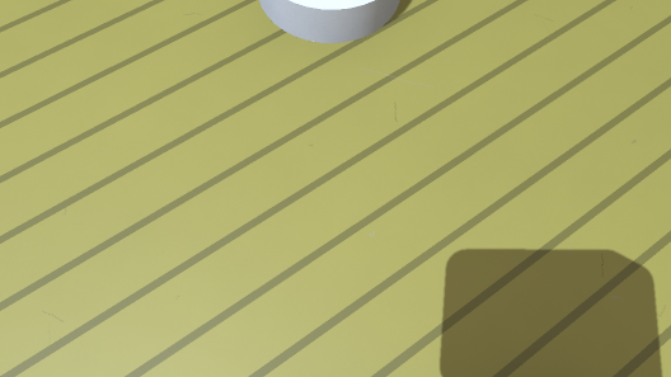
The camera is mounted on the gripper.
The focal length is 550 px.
The range from the camera to the spot at pixel (510, 376) is 17.1cm.
Measured in 3D, the distance from the spot at pixel (510, 376) to the spot at pixel (665, 315) is 5.7cm.
A straight line from the spot at pixel (319, 92) to the spot at pixel (291, 197) would be 4.6cm long.
The spot at pixel (665, 315) lies at roughly 18.0cm from the camera.
